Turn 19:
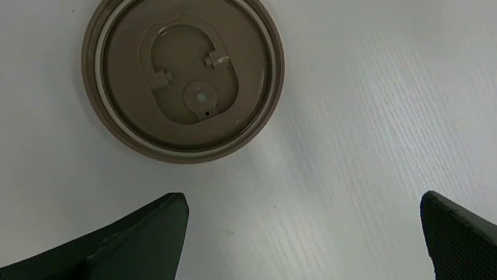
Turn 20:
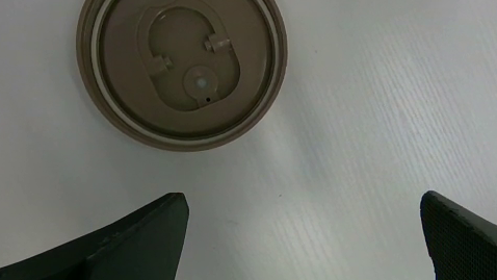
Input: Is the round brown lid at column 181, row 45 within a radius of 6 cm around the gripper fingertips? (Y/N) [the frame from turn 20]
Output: N
